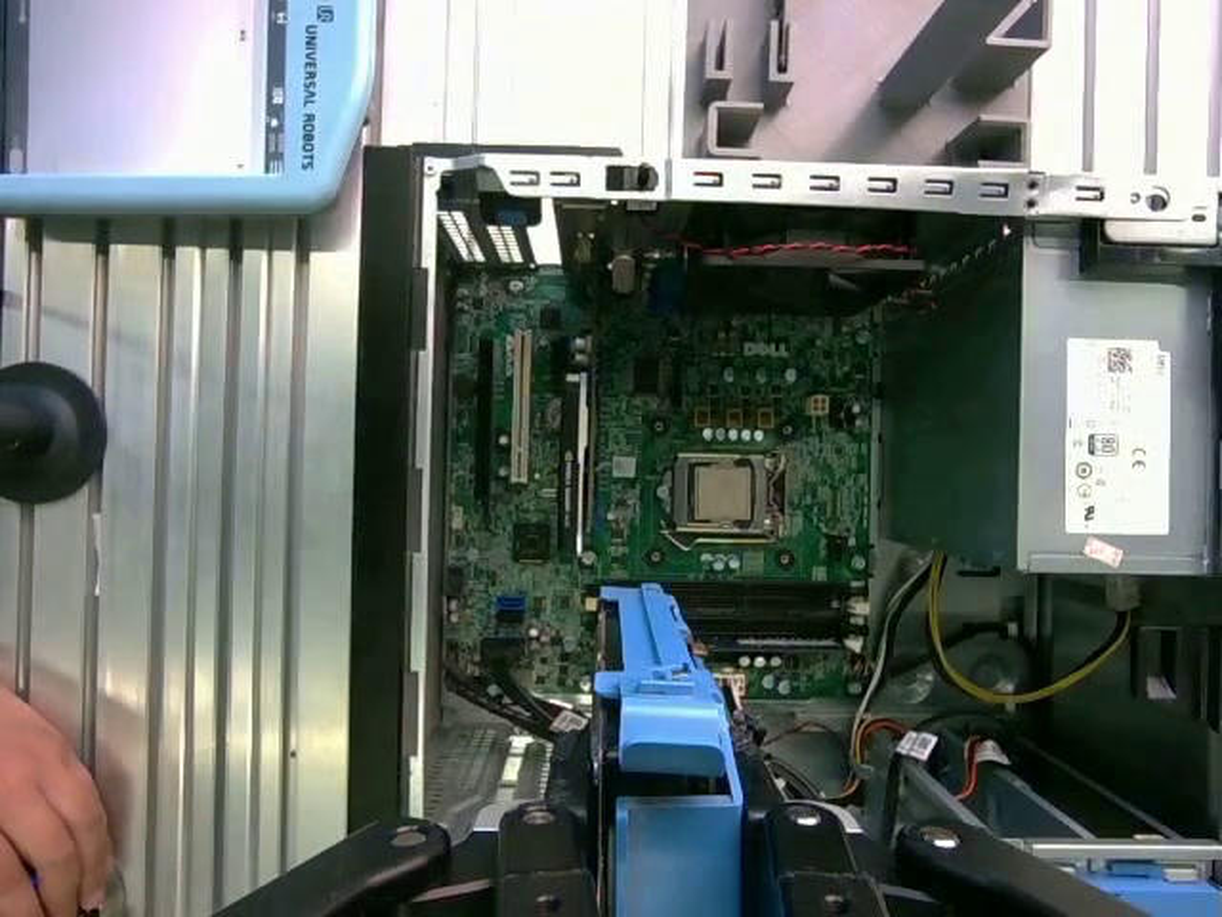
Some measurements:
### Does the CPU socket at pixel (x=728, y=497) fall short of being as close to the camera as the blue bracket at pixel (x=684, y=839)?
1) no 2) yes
2

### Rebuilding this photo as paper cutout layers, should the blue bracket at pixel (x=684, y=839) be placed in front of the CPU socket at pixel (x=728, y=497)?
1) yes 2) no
1

